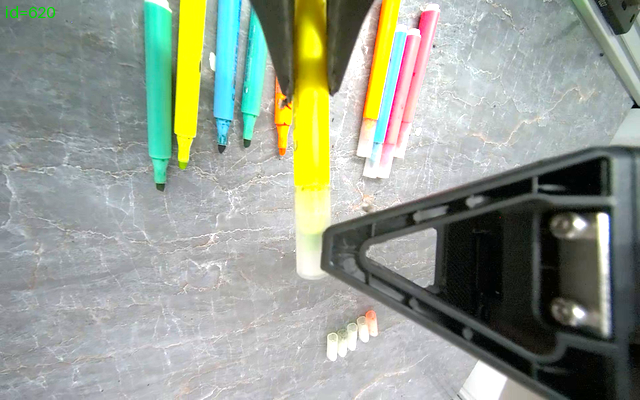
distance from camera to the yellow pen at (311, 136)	3.4 inches.
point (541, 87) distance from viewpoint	12.4 inches.
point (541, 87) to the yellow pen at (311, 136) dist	16.3 inches.
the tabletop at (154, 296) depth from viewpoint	8.6 inches.
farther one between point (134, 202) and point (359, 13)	Point (134, 202).
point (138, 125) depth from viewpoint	6.7 inches.
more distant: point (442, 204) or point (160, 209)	Point (160, 209).
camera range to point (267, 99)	7.7 inches.
